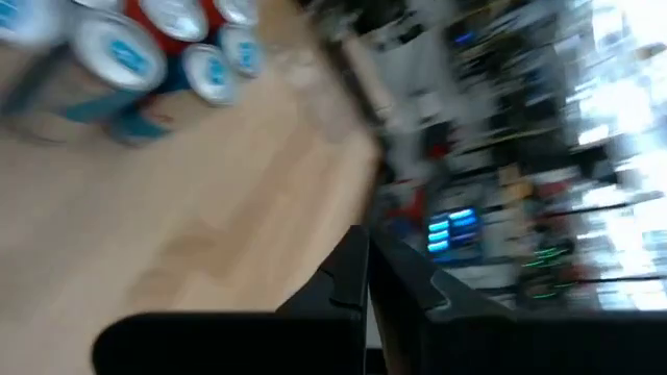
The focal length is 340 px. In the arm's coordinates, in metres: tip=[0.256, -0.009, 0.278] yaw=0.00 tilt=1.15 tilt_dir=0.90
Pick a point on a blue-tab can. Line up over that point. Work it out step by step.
Blue-tab can: at (198, 89)
Where the gripper would land: (40, 302)
Error right in the picture ≈ 0.014 m
Error up in the picture ≈ 0.151 m
Picture right, in the arm's axes = (cos(yaw), sin(yaw)) = (cos(0.00), sin(0.00)) = (1.000, 0.000)
Picture up, in the arm's axes = (-sin(yaw), cos(yaw)) = (0.000, 1.000)
Move = error right · picture right + error up · picture up = 0.014 · (1.000, 0.000) + 0.151 · (0.000, 1.000) = (0.014, 0.151) m
New position = tip + move = (0.256, -0.009) + (0.014, 0.151) = (0.270, 0.142) m
Length of the move = √(0.014² + 0.151²) = 0.152 m
Lined up to begin with (within 0.02 m)? 0.152 ≥ 0.02, so no
